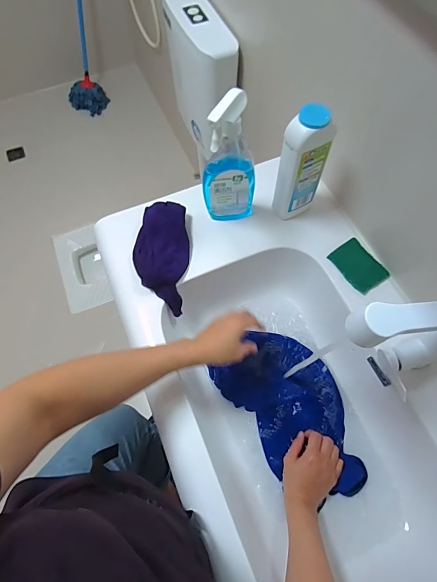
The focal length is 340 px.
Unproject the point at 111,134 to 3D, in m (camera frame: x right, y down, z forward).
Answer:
(-0.731, -1.067, 2.342)

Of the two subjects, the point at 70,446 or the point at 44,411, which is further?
the point at 70,446

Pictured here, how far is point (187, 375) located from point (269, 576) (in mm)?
335

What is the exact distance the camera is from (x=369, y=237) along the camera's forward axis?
0.665 meters

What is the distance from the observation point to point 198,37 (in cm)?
84.4

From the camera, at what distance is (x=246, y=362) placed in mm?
698

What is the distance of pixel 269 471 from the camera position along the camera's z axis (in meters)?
0.611

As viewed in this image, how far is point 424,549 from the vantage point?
51.8 cm

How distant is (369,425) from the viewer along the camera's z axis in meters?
0.630

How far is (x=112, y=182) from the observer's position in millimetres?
2489

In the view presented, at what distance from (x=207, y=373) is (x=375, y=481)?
35.3 cm

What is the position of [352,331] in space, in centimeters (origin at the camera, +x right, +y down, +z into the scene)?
(15.9, 4.8, 40.8)

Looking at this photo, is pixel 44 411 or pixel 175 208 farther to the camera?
pixel 175 208

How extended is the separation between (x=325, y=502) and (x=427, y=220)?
0.522 meters

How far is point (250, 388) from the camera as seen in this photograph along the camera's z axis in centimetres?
68.1

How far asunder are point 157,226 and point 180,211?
57 mm

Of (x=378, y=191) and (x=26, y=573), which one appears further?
(x=378, y=191)

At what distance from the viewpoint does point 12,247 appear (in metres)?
2.212

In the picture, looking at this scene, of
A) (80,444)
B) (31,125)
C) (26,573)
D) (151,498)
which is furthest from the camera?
(31,125)

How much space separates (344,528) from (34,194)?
2327mm

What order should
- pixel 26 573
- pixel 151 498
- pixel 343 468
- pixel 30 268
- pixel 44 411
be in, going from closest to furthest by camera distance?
pixel 26 573
pixel 44 411
pixel 151 498
pixel 343 468
pixel 30 268

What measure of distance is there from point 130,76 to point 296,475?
2368mm

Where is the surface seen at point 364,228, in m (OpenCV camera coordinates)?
(0.285, -0.121, 0.670)
